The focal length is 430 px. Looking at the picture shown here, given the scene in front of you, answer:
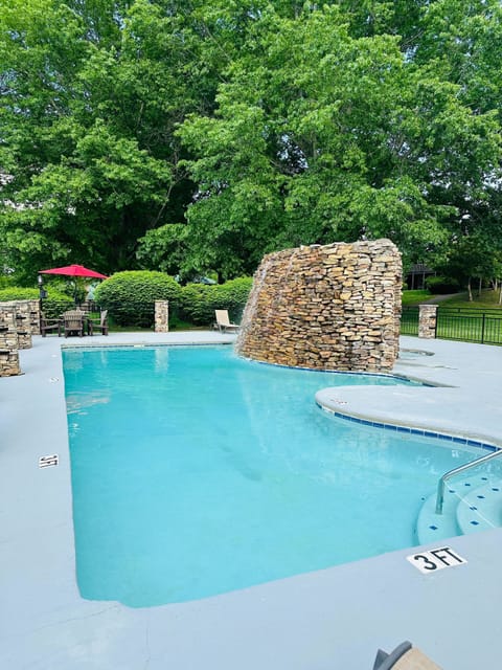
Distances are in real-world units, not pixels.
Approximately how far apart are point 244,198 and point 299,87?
4.42 m

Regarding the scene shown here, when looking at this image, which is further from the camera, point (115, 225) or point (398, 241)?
point (115, 225)

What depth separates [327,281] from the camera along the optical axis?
9195 millimetres

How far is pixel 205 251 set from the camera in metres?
19.0

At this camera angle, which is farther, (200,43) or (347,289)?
(200,43)

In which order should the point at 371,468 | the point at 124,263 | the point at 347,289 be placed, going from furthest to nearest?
the point at 124,263
the point at 347,289
the point at 371,468

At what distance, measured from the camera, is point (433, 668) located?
109 cm

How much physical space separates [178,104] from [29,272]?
34.2ft

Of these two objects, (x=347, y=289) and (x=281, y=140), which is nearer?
(x=347, y=289)

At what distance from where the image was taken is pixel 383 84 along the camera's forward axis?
15.1 m

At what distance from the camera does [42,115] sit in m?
19.6

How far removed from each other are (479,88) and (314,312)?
519 inches

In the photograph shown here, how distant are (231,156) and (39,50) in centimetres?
941

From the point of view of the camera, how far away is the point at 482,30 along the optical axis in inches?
615

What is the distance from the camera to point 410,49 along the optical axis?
20172 mm

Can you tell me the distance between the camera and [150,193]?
19.0 m

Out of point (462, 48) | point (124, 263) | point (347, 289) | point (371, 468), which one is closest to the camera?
point (371, 468)

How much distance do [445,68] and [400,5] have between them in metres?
5.10

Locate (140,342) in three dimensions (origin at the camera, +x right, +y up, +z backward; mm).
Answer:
(-3415, -243, -13227)

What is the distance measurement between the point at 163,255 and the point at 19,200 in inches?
252

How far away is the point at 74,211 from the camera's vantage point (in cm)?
1973

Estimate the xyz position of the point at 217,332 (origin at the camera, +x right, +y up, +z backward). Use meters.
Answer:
(-1.35, 0.10, -16.95)

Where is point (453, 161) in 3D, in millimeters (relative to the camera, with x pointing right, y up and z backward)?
(7754, 6632, -16375)
